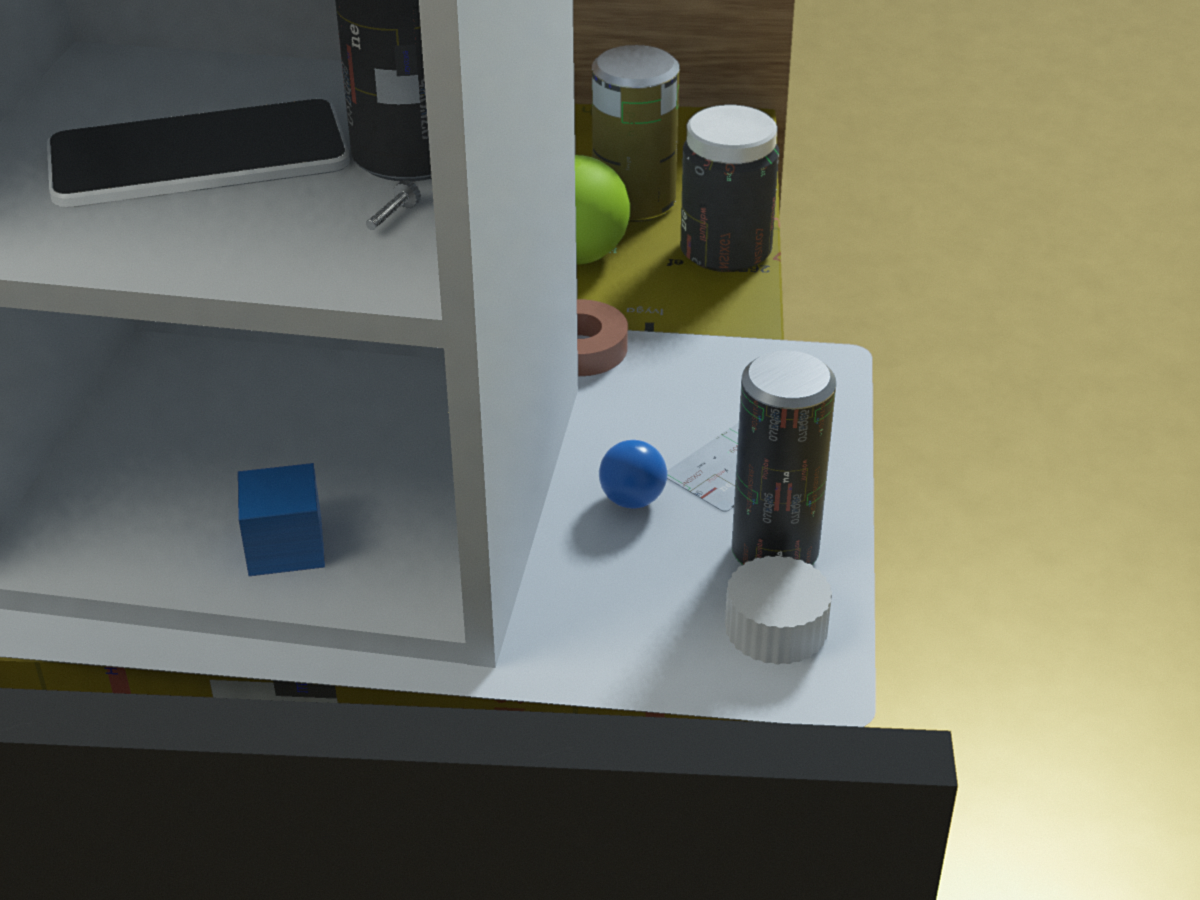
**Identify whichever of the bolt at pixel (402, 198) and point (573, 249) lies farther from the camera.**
Point (573, 249)

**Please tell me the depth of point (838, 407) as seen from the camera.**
About 115.6 centimetres

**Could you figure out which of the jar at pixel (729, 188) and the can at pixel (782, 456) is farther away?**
The jar

